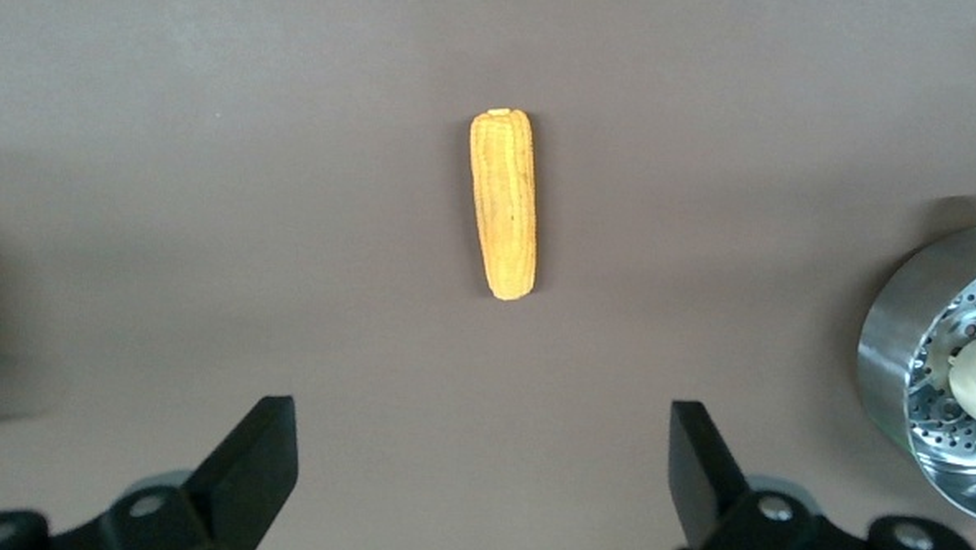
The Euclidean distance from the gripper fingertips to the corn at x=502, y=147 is 34.3 cm.
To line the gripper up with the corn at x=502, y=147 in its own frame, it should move 0.8 cm to the left and 4.9 cm up.
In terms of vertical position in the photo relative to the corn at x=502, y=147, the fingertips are further down.
